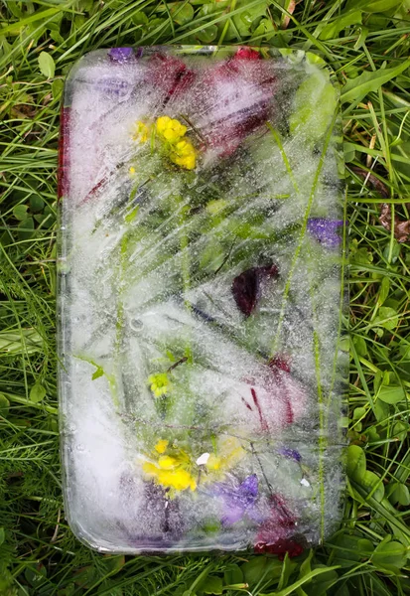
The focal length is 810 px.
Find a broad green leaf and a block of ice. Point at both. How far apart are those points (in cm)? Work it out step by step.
Broad green leaf: pixel (314, 106), depth ≈ 36.7 cm
Block of ice: pixel (202, 301), depth ≈ 36.5 cm
Difference in the image plane ≈ 10.1 cm
Depth difference = 36.7 − 36.5 = 0.2 cm
Distance = √(difference in the image plane² + depth difference²) = √(10.1² + 0.2²) = 10.1 cm
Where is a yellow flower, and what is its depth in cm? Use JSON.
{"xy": [170, 474], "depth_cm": 36.5}
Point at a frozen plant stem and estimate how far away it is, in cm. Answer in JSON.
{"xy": [303, 235], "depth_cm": 36.7}
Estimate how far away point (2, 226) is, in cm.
38.4
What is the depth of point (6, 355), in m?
0.389
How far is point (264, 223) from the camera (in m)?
0.366
